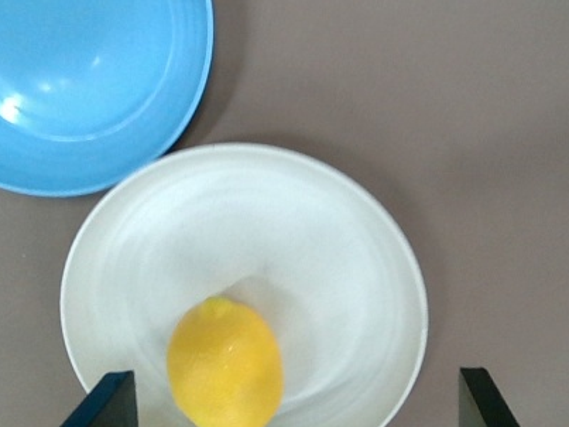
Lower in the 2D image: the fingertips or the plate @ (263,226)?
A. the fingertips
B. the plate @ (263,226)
A.
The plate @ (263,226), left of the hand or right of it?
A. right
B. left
B.
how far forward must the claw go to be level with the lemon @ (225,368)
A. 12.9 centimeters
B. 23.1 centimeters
A.
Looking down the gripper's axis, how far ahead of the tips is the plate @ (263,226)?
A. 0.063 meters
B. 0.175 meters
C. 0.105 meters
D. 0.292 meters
B.
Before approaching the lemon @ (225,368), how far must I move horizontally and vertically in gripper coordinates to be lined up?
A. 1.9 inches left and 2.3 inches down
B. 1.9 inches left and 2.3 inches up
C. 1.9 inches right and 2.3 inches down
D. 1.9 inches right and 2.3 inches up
A.
